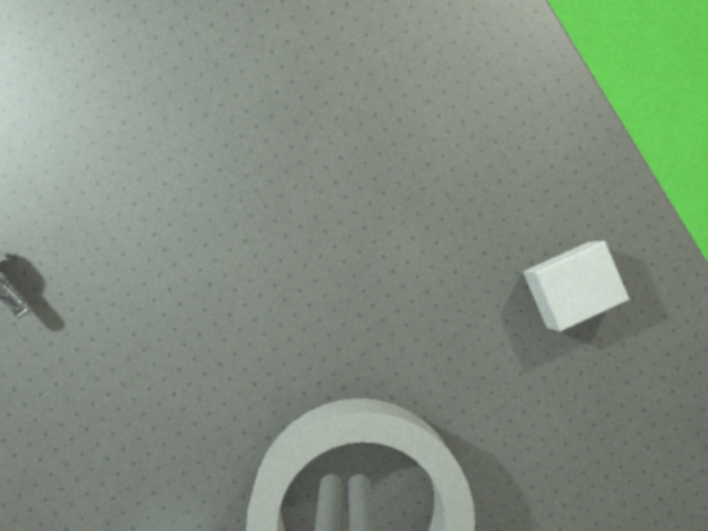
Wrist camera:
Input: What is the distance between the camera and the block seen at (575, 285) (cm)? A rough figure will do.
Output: 27 centimetres
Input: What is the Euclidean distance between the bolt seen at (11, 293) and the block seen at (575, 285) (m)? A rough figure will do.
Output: 0.26 metres
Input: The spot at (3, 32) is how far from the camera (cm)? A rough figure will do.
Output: 27 centimetres
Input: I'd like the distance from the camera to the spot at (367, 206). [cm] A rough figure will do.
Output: 28 centimetres
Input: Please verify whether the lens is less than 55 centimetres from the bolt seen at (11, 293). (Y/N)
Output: Y
